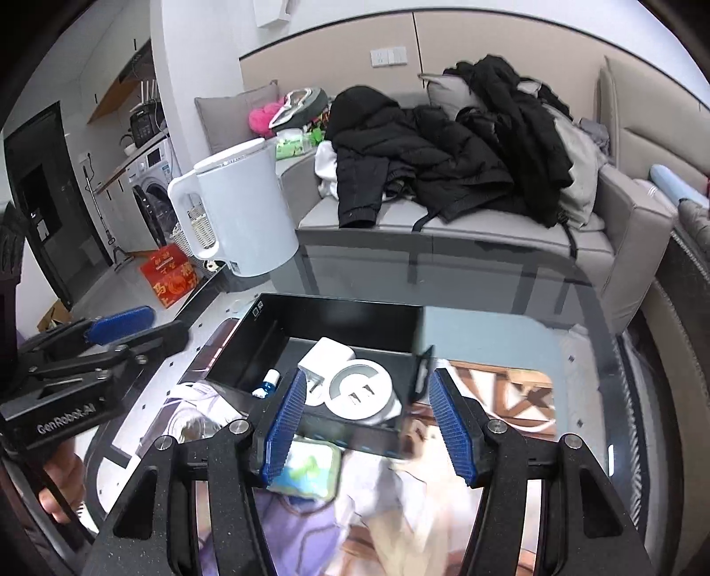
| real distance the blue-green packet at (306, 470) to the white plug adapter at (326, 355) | 11.3cm. |
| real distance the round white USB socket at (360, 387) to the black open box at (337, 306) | 8.4cm. |
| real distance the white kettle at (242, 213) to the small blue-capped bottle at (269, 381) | 27.6cm. |
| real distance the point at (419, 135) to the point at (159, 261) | 130.8cm. |
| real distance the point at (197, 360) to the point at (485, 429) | 36.6cm. |
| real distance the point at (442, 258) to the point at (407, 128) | 68.1cm. |
